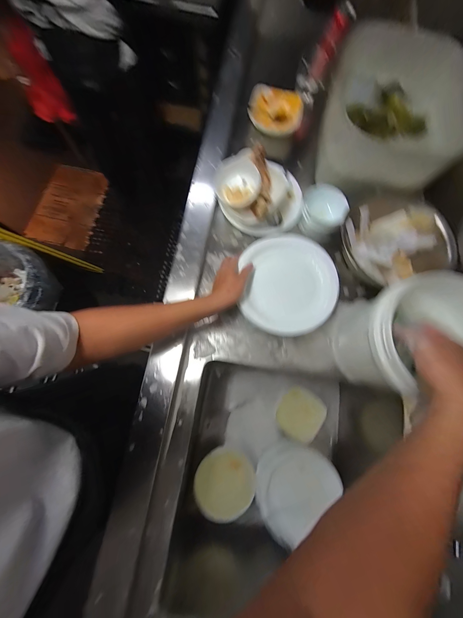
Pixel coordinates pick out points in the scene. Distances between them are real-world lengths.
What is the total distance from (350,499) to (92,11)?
55.28 inches

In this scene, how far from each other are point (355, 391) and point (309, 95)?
1.066 meters

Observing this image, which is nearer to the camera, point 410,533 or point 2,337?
point 410,533

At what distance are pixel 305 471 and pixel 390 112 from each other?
1.086 metres

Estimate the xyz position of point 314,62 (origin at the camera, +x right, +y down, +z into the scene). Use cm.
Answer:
(25.5, -76.1, 69.0)

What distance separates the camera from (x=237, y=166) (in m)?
0.542

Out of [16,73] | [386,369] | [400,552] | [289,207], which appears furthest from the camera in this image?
[16,73]

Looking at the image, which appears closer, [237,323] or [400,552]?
[400,552]

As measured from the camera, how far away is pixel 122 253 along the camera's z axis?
157.0 centimetres

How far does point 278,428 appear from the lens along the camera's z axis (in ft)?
2.478

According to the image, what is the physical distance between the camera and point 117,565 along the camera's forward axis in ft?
1.370

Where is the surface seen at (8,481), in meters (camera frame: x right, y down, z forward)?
(-0.214, 0.166, 0.214)

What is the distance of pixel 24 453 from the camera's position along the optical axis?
235 millimetres

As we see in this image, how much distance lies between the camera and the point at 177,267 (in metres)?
0.561

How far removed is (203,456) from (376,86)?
1.208 metres

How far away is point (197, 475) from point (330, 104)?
115.4 cm

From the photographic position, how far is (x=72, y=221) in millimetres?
1705

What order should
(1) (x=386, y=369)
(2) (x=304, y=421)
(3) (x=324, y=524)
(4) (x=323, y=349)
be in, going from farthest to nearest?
(2) (x=304, y=421) > (4) (x=323, y=349) > (1) (x=386, y=369) > (3) (x=324, y=524)

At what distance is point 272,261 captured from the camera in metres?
0.521

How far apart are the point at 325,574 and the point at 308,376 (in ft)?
1.973

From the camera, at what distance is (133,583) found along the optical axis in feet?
1.405

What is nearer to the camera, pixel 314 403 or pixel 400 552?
pixel 400 552

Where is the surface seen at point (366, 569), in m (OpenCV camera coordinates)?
(0.106, 0.204, 0.175)
